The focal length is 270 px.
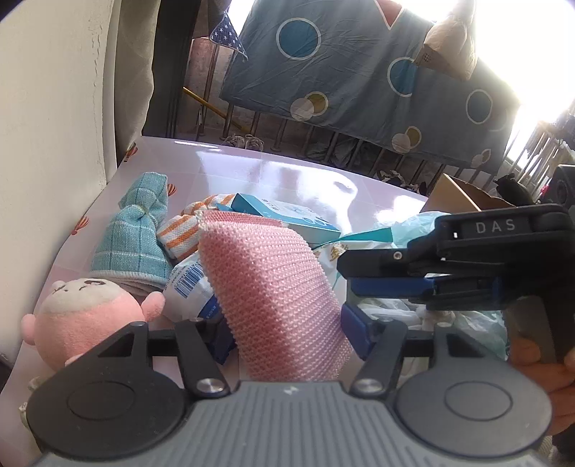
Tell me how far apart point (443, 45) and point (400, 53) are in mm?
487

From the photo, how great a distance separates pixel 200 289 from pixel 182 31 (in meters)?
0.656

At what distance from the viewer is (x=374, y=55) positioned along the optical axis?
1.023 m

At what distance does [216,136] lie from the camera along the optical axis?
1339 millimetres

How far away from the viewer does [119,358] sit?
62 millimetres

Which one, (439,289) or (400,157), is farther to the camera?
(400,157)

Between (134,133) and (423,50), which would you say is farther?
(423,50)

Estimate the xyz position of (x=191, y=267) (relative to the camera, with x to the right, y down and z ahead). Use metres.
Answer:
(-0.083, 0.021, 0.214)

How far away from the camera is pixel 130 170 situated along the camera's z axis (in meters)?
0.345

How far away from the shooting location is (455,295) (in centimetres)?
15.5

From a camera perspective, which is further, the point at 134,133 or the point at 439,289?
the point at 134,133

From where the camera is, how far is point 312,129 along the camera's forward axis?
1.377 m

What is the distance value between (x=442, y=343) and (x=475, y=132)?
5.572ft

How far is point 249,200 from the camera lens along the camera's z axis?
27.0 centimetres

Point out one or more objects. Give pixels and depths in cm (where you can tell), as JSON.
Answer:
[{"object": "blue box", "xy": [288, 214]}, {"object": "pink tabletop", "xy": [252, 169], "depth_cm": 42.3}, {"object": "pink mesh sponge", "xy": [277, 295]}]

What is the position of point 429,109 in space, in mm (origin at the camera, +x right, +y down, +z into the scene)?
(744, -713, 1170)

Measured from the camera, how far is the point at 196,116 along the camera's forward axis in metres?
1.264

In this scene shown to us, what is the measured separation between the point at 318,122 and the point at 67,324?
1.386 m
